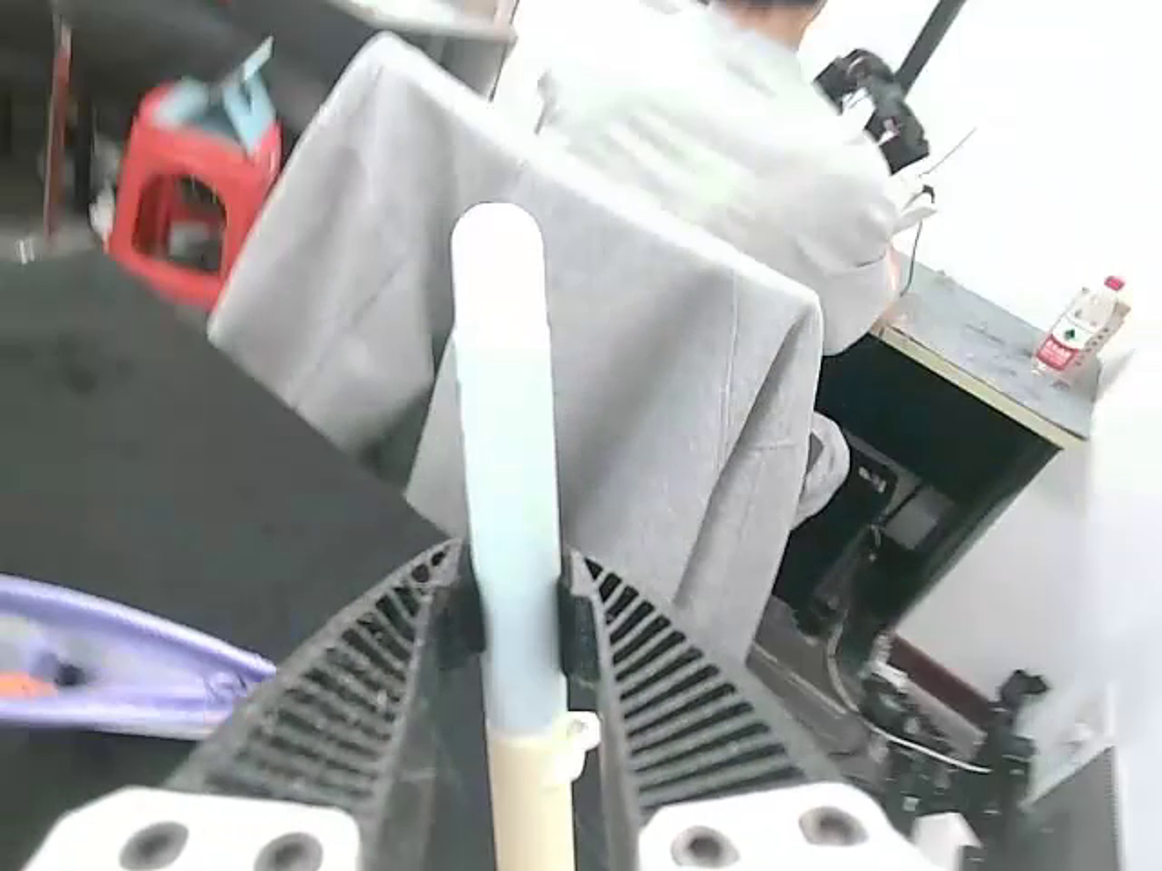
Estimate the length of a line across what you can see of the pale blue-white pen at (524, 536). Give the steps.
Physical size ≈ 1.4 cm
Opposite edges: (469, 542), (558, 534)
Apparent size = √((558 - 469)² + (542 - 534)²) = 89 px
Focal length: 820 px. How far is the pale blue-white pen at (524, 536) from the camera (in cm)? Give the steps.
Distance from the camera = focal length × physical size / apparent size = 820 × 1.4 / 89 = 12.9 cm
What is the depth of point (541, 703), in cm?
13.7
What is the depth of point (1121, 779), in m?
1.164
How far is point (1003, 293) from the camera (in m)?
1.837
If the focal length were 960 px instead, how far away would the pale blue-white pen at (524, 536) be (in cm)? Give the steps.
Distance from the camera = focal length × physical size / apparent size = 960 × 1.4 / 89 = 15.1 cm
